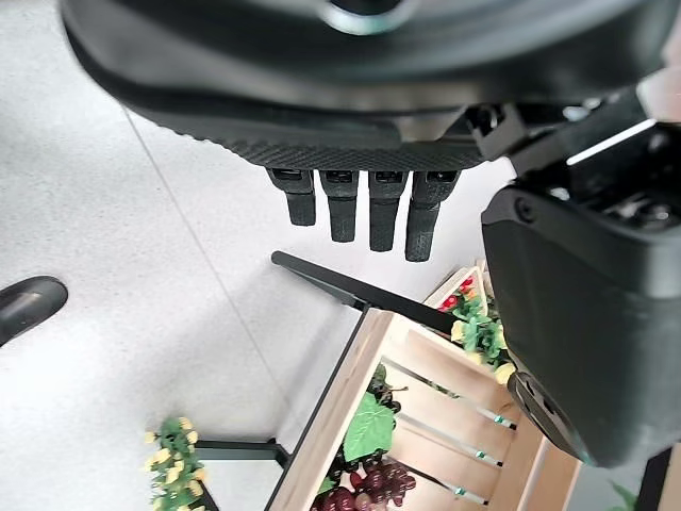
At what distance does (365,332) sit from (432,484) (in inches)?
10.34

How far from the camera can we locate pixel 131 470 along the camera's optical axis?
0.620m

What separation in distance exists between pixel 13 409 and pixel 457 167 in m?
0.727

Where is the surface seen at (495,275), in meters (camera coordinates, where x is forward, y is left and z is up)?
(0.078, -0.034, -0.002)

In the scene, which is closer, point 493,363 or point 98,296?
point 493,363

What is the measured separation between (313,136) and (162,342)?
68.1 cm

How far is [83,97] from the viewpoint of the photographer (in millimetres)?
467

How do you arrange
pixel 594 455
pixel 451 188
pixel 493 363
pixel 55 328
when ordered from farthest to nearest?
pixel 55 328 → pixel 493 363 → pixel 451 188 → pixel 594 455

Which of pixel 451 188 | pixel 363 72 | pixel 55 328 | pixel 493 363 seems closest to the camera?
pixel 363 72

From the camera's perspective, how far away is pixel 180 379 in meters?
0.651

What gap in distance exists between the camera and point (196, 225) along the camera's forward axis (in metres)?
0.610

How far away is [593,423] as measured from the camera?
0.065 m

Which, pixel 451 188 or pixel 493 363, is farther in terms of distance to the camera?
pixel 493 363

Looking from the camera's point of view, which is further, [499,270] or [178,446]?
[178,446]

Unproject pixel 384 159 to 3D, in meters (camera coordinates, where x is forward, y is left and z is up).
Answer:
(0.088, -0.008, 0.029)

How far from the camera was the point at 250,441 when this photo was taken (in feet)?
2.654

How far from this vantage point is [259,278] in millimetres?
722

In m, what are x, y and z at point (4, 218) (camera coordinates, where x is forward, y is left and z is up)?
(0.441, 0.489, 0.068)

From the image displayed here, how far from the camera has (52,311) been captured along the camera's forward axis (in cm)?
48.2

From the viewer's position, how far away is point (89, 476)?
0.574 metres

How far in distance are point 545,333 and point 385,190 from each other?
3.28 inches

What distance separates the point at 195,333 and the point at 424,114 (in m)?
0.706
